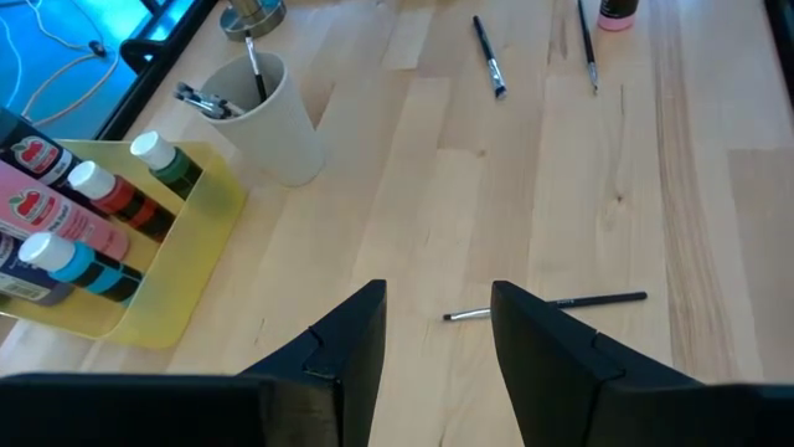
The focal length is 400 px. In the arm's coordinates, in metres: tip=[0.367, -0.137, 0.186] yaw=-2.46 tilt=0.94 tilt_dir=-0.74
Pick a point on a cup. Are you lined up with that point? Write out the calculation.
Cup: at (283, 134)
Spot straight below the gripper: (474, 410)
Error right in the picture: about -0.137 m
Error up in the picture: about 0.210 m
Picture right, in the arm's axes = (cos(yaw), sin(yaw)) = (cos(-2.46), sin(-2.46)) = (-0.777, -0.630)
Picture up, in the arm's axes = (-sin(yaw), cos(yaw)) = (0.630, -0.777)
Move = error right * picture right + error up * picture up = -0.137 * (-0.777, -0.630) + 0.210 * (0.630, -0.777) = (0.239, -0.077) m
Target = tip + move = (0.367, -0.137) + (0.239, -0.077) = (0.606, -0.214) m
Distance to move = sqrt(0.239^2 + (-0.077)^2) = 0.251 m
Lined up (within 0.02 m)? 0.251 >= 0.02, so no
